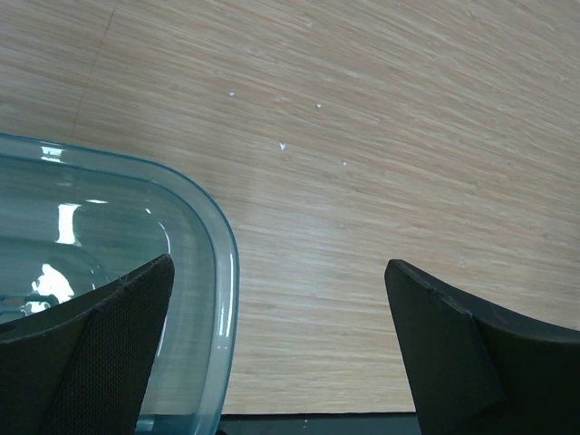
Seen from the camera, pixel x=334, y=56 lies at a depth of 33.1 cm.
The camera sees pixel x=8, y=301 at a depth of 27.1 cm.
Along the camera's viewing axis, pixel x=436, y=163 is 38.7 cm out.
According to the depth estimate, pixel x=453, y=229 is 40.8 cm from the camera.
